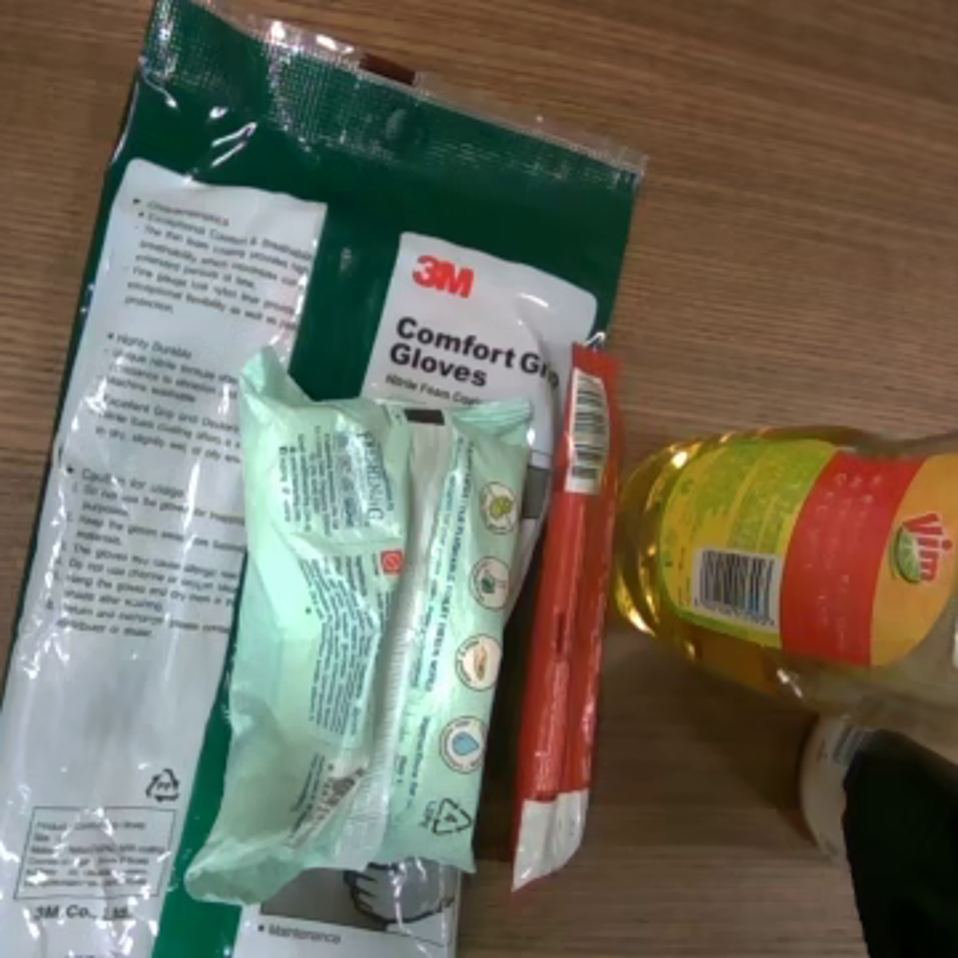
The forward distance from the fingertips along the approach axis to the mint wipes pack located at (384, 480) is 10.5 cm.
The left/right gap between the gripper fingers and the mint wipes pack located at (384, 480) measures 0.3 cm left.
